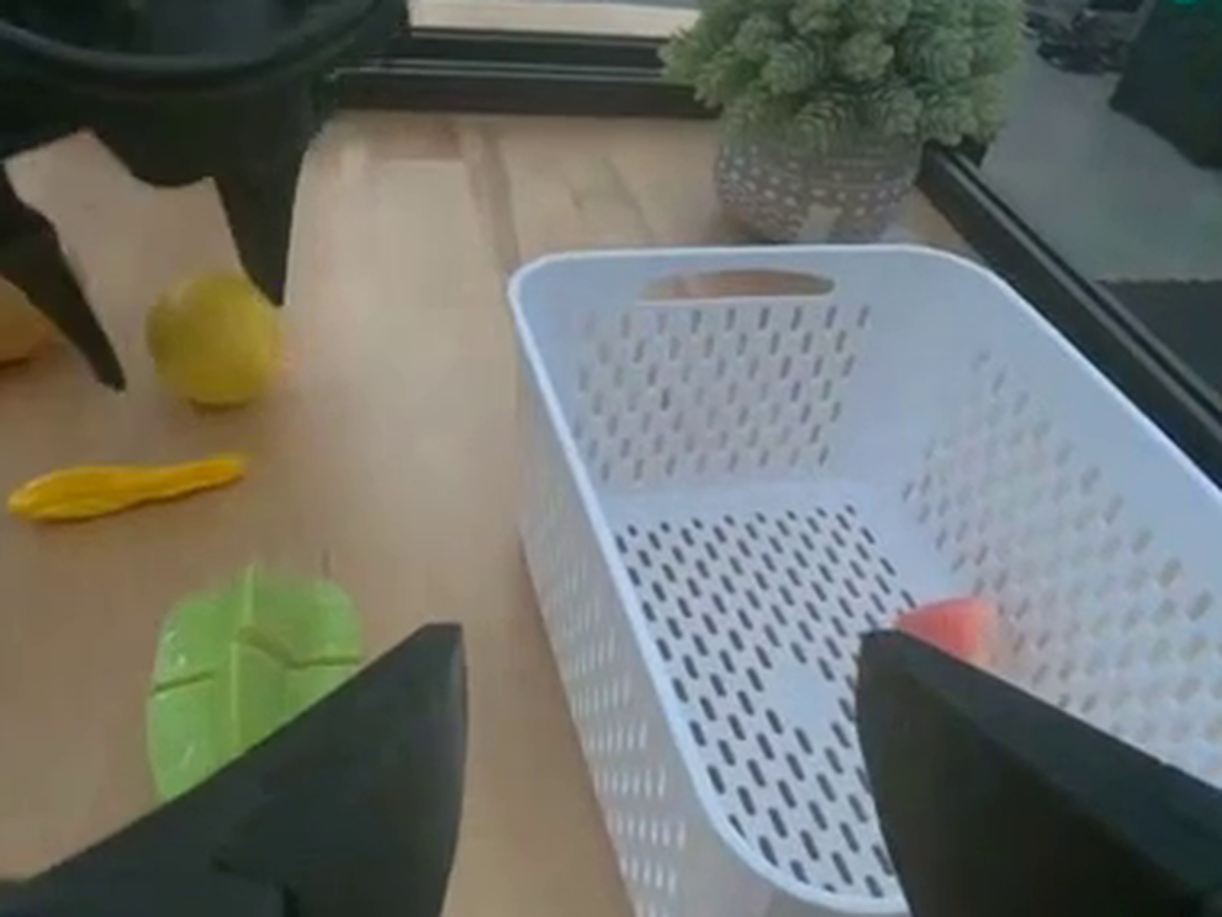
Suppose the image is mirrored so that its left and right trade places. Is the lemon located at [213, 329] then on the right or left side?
right
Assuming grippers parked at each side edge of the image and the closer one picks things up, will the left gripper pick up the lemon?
yes
